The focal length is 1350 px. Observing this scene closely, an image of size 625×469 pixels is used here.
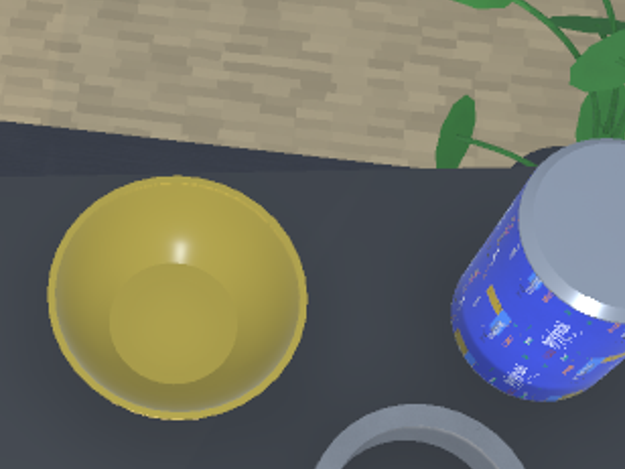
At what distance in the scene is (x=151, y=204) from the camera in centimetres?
57.6

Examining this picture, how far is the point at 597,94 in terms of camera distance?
3.045 ft

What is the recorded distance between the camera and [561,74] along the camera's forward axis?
7.416 feet

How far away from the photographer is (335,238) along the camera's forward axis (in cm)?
61.3

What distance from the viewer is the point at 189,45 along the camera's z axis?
218.5cm

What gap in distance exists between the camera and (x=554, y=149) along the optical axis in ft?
3.40
